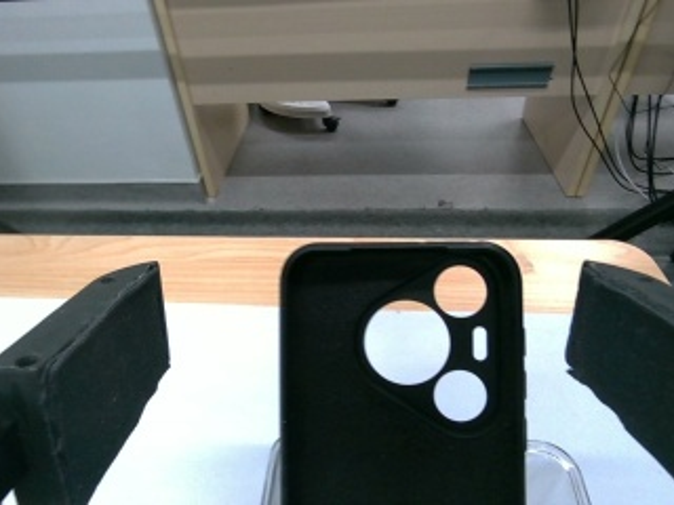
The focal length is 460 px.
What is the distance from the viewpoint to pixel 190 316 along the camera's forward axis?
0.30 meters

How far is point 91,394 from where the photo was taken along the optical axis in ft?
0.21

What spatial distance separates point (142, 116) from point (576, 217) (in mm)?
1334

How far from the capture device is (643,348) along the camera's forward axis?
0.07 metres

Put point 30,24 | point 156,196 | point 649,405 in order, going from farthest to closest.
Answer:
point 156,196 > point 30,24 > point 649,405

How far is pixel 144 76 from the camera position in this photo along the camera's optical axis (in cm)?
126.2

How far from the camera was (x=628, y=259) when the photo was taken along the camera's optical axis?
0.35 m

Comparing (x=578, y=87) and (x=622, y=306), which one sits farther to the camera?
(x=578, y=87)

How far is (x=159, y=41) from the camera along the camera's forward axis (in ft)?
3.92

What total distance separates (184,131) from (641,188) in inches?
56.53

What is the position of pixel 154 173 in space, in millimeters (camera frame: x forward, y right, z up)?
(1486, -598, 259)

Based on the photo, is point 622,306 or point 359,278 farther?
point 359,278

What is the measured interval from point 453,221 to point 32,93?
130.3 centimetres

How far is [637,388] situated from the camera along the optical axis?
0.247 feet

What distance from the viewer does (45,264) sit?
1.235ft

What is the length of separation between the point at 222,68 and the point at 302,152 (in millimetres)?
540

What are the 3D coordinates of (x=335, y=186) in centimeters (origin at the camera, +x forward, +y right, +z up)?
(157.0, -0.4, 22.7)
